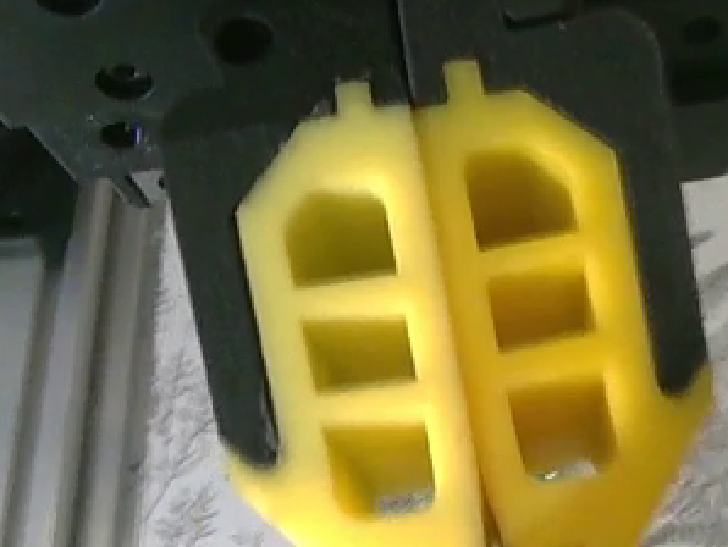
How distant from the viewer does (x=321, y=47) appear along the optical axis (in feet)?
0.338

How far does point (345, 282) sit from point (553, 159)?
24 millimetres

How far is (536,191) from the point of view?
3.94 inches

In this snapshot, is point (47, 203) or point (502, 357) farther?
point (47, 203)

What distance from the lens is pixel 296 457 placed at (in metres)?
0.096

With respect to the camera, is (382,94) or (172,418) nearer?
(382,94)

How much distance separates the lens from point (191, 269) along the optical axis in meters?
0.099

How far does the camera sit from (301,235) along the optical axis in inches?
3.92

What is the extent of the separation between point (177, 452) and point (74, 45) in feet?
0.763

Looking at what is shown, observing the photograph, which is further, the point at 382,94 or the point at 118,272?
the point at 118,272

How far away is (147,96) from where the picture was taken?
12.6cm

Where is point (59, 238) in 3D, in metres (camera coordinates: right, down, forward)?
(-0.115, -0.012, 0.387)

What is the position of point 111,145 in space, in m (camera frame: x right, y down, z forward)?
(-0.033, -0.017, 0.136)

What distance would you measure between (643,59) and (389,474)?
5.0 cm

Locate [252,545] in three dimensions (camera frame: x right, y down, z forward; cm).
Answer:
(-3.6, 8.8, 30.7)

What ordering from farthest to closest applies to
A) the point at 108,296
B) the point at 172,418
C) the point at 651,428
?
the point at 108,296
the point at 172,418
the point at 651,428

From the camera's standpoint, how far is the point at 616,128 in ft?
0.313

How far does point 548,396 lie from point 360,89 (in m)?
0.036

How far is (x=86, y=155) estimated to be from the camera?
5.43 inches

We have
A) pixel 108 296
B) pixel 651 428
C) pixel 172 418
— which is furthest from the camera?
pixel 108 296

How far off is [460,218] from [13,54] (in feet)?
0.185

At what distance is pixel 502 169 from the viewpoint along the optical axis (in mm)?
99
